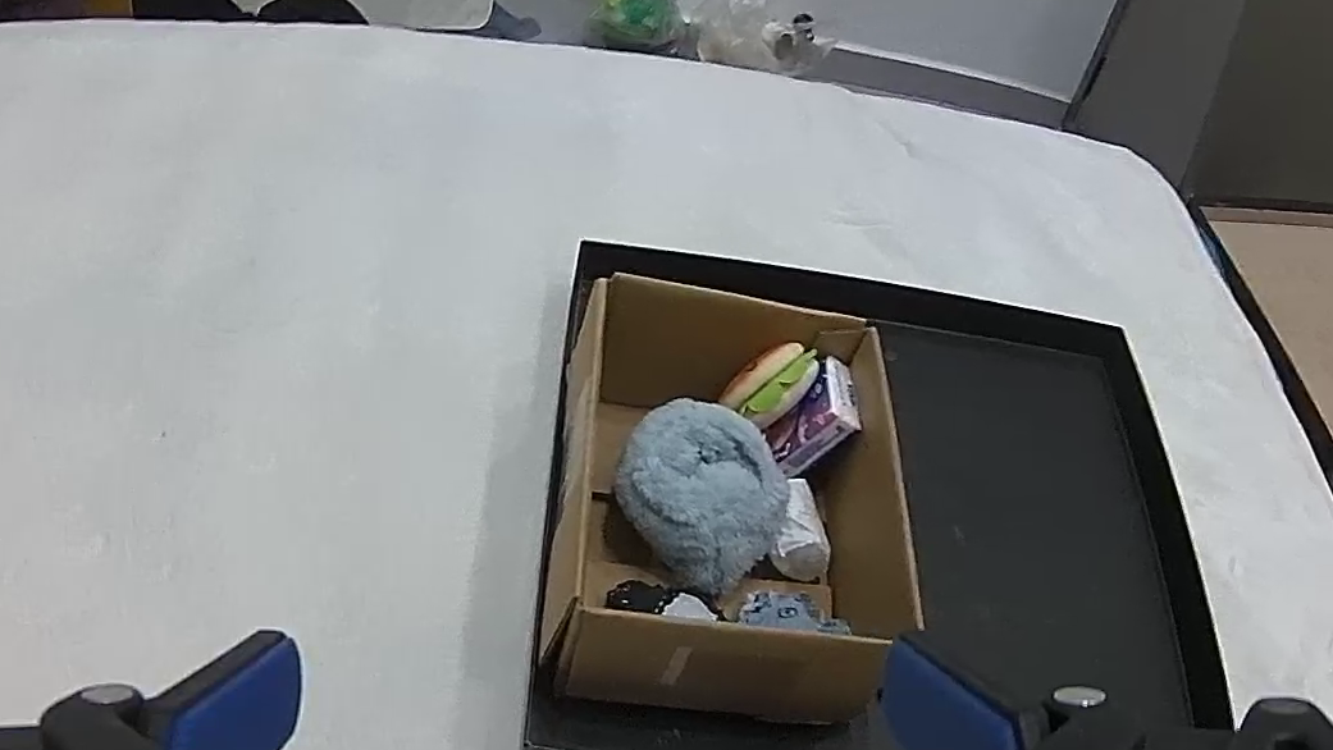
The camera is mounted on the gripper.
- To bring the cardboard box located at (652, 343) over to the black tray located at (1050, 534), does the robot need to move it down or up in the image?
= down
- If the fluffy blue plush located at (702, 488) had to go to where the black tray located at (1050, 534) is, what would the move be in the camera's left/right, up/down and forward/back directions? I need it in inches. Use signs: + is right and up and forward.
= +9.1, -1.6, +3.7
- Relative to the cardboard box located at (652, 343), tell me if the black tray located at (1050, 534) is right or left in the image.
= right
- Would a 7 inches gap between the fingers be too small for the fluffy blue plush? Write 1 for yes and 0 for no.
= 0
